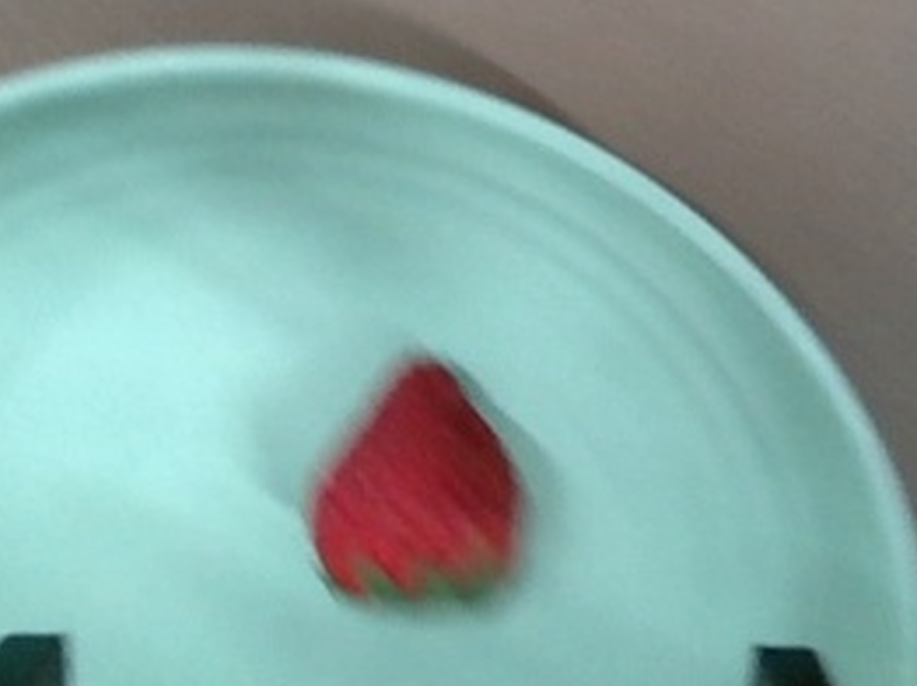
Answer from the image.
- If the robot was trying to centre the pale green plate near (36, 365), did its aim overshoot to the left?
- No
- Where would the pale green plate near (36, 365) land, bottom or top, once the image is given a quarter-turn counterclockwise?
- Bottom
